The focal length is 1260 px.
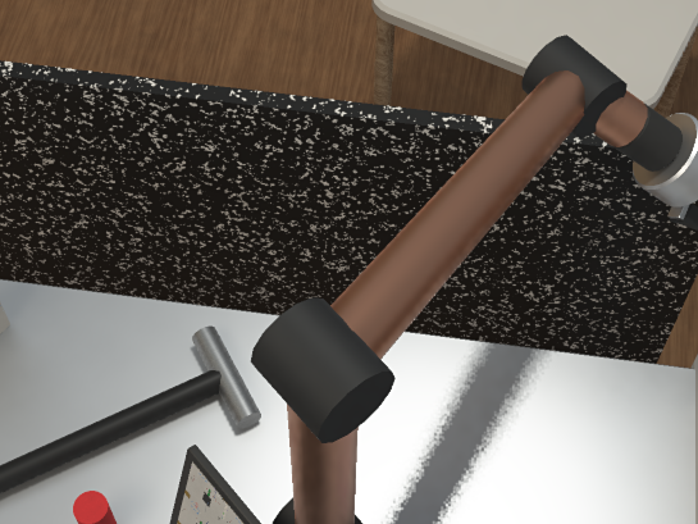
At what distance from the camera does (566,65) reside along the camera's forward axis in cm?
109.2

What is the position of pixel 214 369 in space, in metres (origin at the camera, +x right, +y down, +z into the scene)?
(-0.135, 0.108, 1.271)

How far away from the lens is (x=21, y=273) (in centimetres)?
167.9

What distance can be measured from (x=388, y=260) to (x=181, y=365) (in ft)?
1.63

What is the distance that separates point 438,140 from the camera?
130.7 cm

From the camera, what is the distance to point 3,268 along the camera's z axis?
1.68m

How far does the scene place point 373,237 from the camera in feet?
4.86

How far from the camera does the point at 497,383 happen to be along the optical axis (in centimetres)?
129.1

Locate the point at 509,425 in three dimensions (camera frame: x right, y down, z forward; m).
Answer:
(0.160, 0.164, 1.266)

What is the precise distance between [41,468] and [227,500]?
28.2cm

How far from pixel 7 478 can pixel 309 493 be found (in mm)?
418

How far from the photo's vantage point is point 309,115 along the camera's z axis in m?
1.30

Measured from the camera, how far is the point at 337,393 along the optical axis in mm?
760

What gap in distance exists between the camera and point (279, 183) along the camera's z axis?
4.644 feet

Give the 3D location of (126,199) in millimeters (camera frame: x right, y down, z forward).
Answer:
(-262, -74, 1488)
